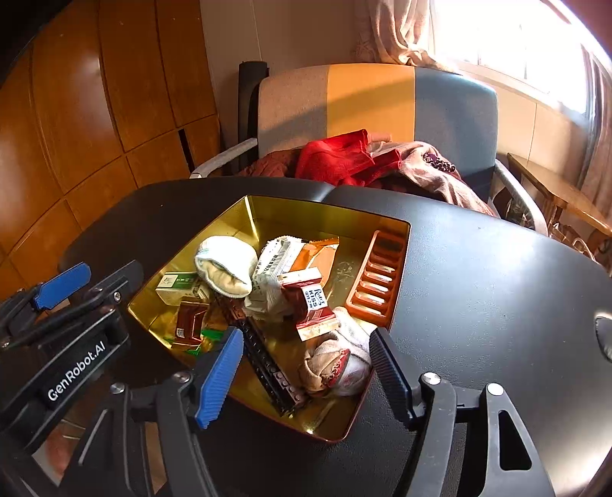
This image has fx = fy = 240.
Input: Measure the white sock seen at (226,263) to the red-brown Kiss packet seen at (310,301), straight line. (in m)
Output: I get 0.08m.
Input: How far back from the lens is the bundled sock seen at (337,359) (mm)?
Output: The camera is 167mm from the bundled sock seen at (337,359).
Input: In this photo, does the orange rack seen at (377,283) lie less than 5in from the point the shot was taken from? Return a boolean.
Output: False
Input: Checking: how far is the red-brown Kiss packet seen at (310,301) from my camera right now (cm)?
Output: The depth is 19cm.
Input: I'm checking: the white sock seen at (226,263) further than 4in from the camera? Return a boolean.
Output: True
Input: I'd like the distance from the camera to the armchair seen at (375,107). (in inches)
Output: 30in.
